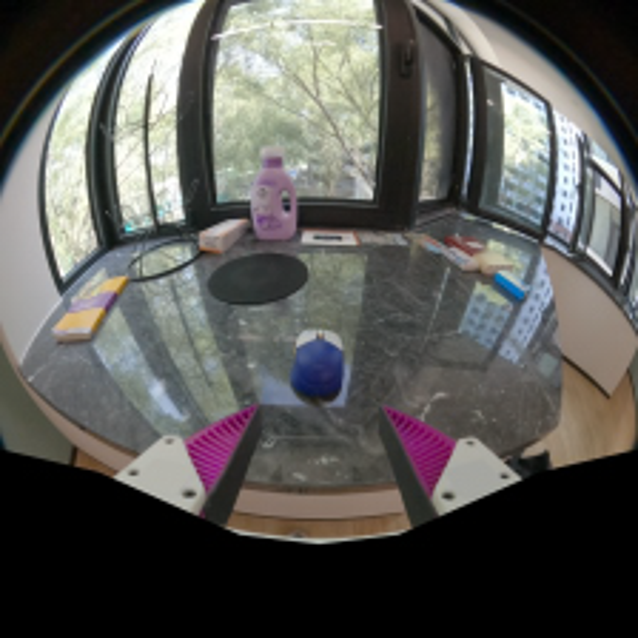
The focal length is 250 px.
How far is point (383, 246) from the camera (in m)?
0.662
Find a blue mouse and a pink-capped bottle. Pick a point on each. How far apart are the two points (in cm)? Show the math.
Blue mouse: pixel (317, 363), depth ≈ 28.3 cm
Pink-capped bottle: pixel (274, 197), depth ≈ 59.5 cm
Difference across the image ≈ 38.5 cm
Depth difference = 59.5 − 28.3 = 31.2 cm
Total distance = √(difference across the image² + depth difference²) = √(38.5² + 31.2²) = 49.6 cm
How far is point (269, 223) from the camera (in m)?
0.635
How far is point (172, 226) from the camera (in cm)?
74.3
